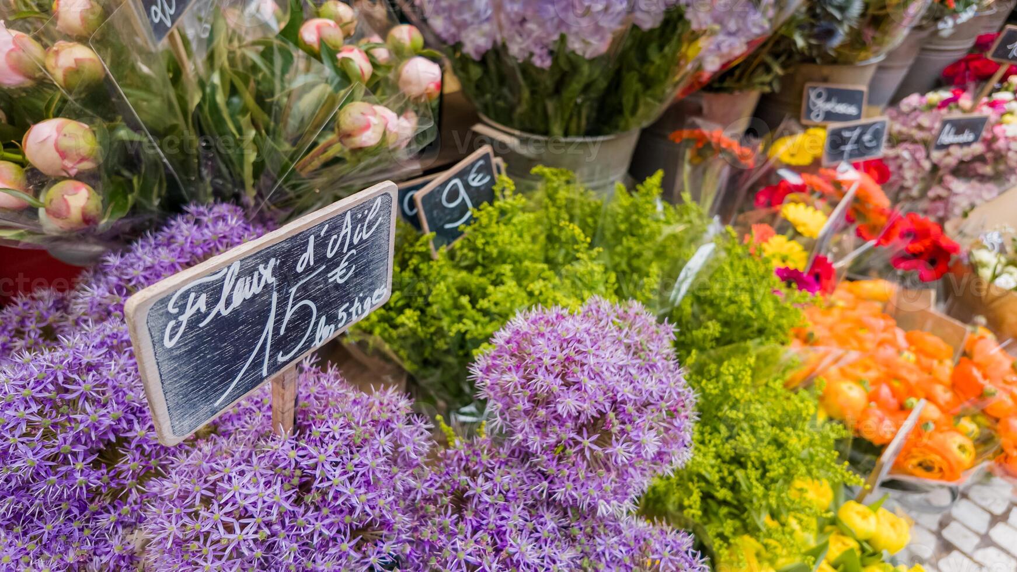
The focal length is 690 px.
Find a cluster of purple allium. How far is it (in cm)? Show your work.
Location: (590, 399)
Edge pixels: (504, 326), (671, 470)
Size in the image = √((671 - 504)² + (470 - 326)²) = 221 px
Physical size ≈ 12.8 cm
Distance from the camera = focal length · physical size / size in the image = 690 · 12.8 / 221 = 40.0 cm
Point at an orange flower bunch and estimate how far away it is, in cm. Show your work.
Location: (908, 382)
Edge pixels: (807, 313), (1016, 455)
Size in the image = √((1016 - 807)² + (455 - 313)²) = 253 px
Physical size ≈ 25.3 cm
Distance from the camera = focal length · physical size / size in the image = 690 · 25.3 / 253 = 69.0 cm
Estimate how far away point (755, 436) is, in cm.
48.7
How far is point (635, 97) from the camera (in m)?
0.70
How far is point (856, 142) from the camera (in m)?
0.91
